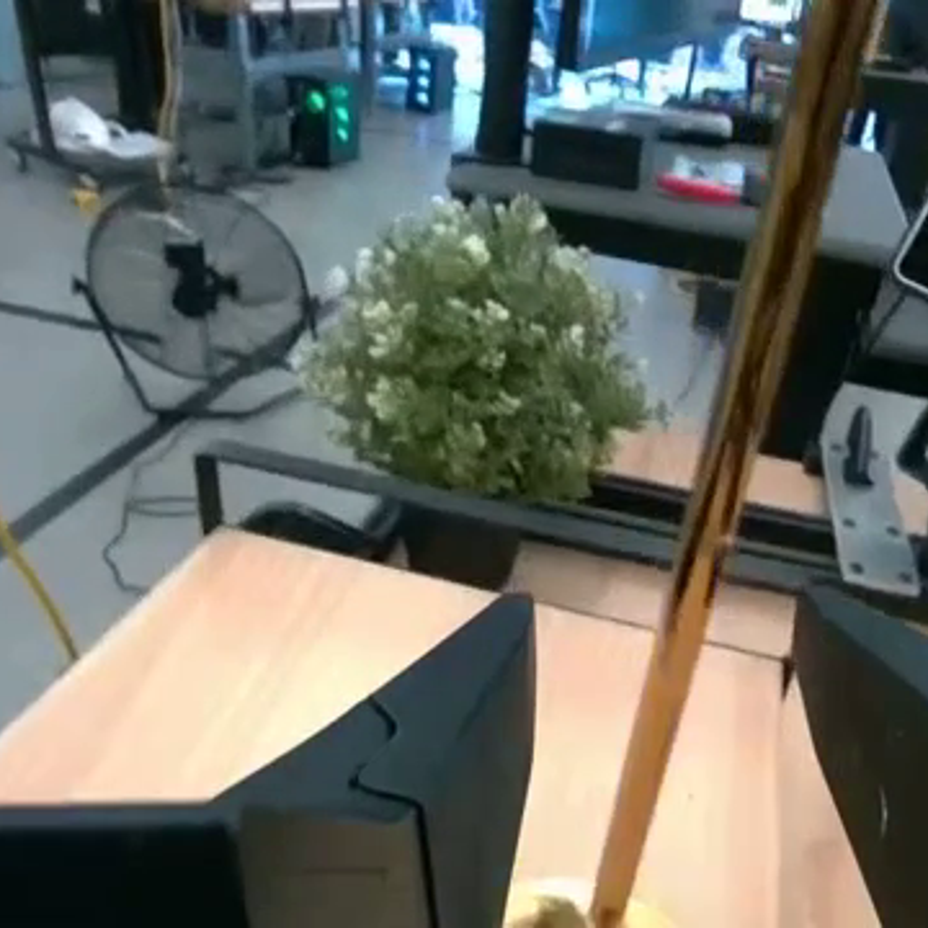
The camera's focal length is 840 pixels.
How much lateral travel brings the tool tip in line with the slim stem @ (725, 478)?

Right: 0.6 centimeters

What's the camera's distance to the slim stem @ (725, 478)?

Approx. 9.1 centimeters

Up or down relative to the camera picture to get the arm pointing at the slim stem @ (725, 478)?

Up

